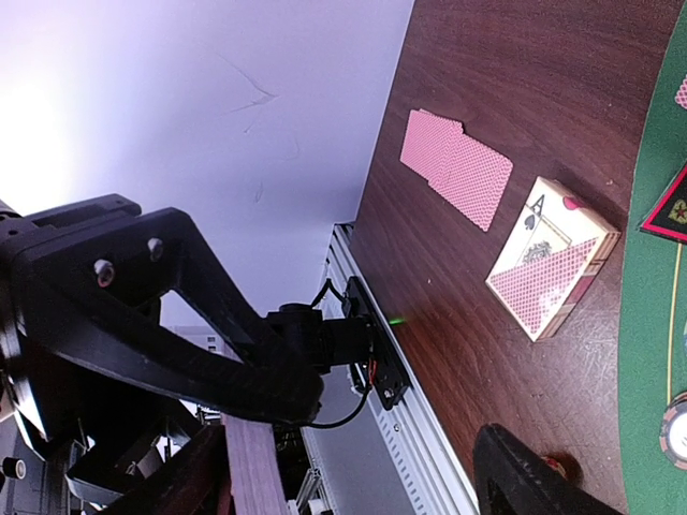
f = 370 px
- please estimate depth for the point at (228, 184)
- Approx. 52.8 centimeters.
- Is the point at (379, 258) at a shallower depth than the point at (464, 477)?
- No.
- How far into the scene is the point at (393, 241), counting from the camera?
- Approx. 44.4 centimeters.
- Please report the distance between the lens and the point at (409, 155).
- Approx. 40.1 centimeters.
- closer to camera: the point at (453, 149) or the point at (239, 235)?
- The point at (453, 149).
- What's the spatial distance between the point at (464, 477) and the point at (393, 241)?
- Approx. 28.2 centimeters.
